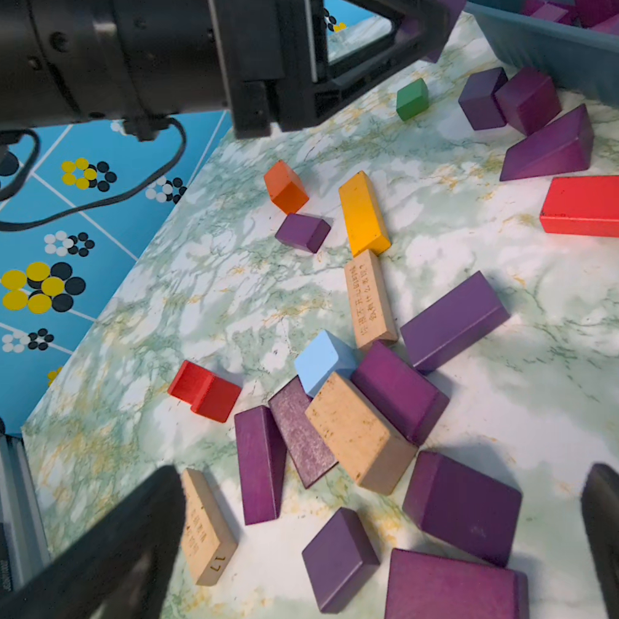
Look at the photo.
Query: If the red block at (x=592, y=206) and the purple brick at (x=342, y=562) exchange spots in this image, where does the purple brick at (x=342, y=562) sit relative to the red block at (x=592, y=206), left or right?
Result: right
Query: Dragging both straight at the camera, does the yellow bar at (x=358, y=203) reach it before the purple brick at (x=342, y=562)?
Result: no
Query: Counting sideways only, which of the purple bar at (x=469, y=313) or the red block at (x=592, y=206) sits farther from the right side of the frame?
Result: the purple bar
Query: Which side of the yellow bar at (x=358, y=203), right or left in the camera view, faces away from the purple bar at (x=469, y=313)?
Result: left
